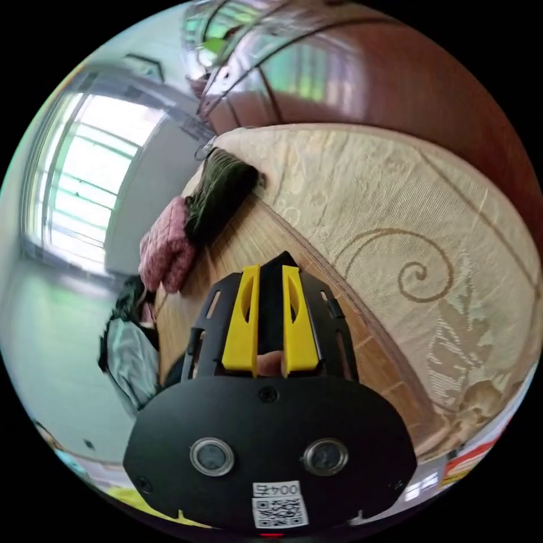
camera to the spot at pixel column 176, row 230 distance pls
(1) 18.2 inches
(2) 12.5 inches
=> (1) 18.2 inches
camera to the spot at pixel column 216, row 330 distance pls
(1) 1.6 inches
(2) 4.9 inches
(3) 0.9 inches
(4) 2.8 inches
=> (4) 2.8 inches
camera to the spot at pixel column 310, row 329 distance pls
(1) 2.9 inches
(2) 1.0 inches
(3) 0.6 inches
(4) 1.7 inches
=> (1) 2.9 inches
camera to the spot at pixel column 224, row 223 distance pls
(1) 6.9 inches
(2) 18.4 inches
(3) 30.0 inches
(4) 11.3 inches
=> (2) 18.4 inches
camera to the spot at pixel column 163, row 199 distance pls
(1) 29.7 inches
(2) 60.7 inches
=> (2) 60.7 inches
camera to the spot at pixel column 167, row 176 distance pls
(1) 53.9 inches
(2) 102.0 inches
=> (1) 53.9 inches
